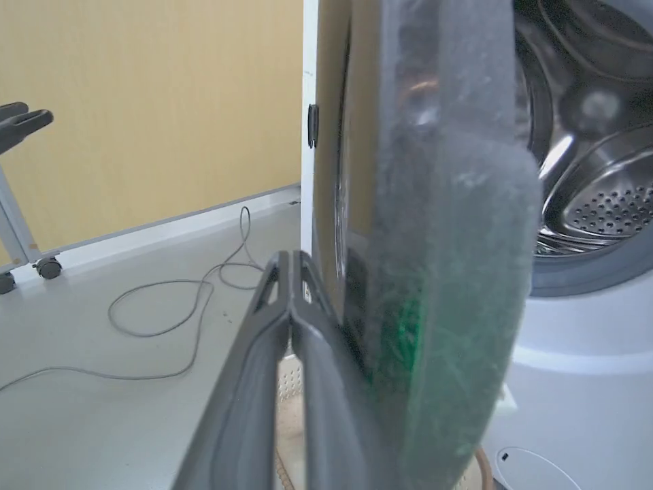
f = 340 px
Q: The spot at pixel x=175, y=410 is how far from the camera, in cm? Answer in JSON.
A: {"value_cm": 59.1}
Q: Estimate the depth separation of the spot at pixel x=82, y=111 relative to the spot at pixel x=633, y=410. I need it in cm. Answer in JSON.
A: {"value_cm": 41.8}
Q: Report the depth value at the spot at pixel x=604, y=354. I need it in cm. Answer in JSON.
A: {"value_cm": 36.3}
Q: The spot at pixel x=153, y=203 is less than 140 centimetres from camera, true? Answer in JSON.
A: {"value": true}
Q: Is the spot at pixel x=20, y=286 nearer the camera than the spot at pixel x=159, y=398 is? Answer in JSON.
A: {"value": false}
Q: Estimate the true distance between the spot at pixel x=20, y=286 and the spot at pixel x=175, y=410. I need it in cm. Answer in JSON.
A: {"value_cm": 67.9}
